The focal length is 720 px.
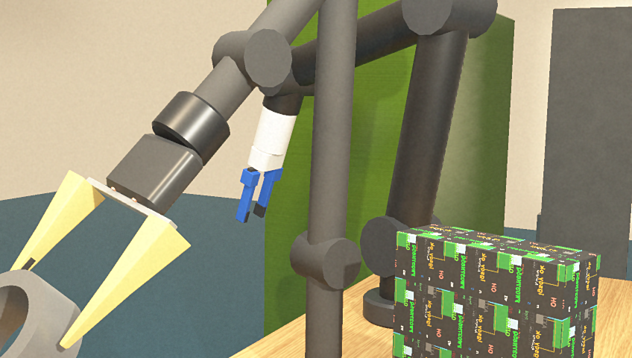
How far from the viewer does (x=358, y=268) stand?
2.547 feet

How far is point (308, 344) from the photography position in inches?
30.89

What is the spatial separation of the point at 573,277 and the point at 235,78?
0.336m

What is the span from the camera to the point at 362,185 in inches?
58.66

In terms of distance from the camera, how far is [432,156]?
1.001m

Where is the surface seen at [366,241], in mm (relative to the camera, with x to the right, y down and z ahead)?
(74, 91, 1061)

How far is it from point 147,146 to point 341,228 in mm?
228

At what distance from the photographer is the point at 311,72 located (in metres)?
1.177

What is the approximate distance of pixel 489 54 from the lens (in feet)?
6.258

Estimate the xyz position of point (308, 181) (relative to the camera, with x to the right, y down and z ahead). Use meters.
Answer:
(-0.017, 0.006, 1.548)

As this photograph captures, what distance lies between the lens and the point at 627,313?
3.693ft

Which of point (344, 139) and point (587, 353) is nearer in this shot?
point (587, 353)

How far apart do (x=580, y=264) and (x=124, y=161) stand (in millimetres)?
398

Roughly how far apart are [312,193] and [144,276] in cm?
24.0

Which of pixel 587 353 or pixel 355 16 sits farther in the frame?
pixel 355 16

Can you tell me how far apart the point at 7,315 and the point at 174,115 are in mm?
224

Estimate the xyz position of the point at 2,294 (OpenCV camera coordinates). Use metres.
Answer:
(-0.262, 0.096, 0.605)

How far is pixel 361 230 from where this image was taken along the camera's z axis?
1.503 metres

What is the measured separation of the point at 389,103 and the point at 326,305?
744 millimetres

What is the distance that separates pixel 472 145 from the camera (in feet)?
5.985
